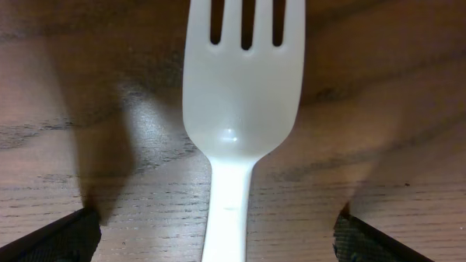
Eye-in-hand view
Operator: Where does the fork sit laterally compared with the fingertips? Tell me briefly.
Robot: My estimate is 7 mm right.
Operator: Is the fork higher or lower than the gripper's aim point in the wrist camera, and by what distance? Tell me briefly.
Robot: Around 59 mm up, I think.
